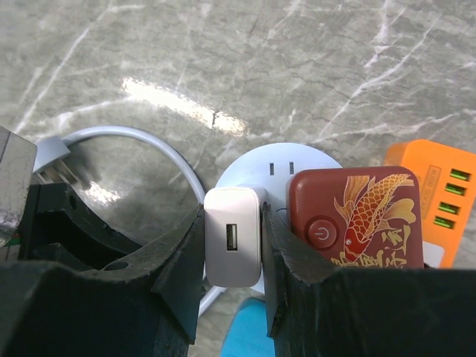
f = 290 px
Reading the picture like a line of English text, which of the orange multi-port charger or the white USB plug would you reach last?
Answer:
the orange multi-port charger
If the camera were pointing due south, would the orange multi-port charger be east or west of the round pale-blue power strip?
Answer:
west
